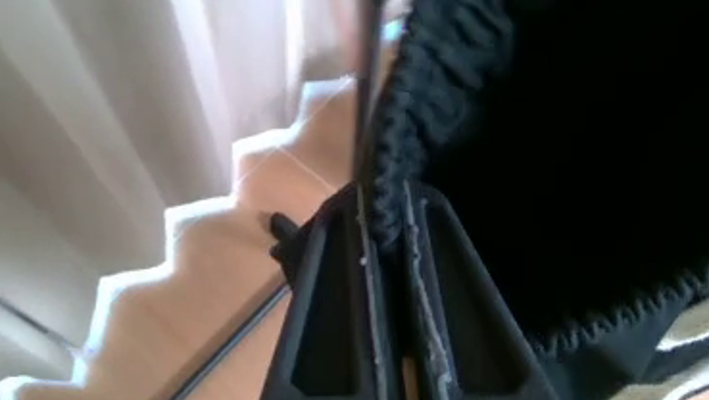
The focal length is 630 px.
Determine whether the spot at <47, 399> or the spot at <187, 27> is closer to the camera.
the spot at <187, 27>
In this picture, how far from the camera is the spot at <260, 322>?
111.9 cm
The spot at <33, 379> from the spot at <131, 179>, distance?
42.0 cm
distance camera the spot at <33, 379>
102.4 cm
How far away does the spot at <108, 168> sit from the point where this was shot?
84.3 cm
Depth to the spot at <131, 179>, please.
89.5 cm
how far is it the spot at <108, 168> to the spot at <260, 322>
41.5 cm
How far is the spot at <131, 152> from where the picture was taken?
86.2 cm
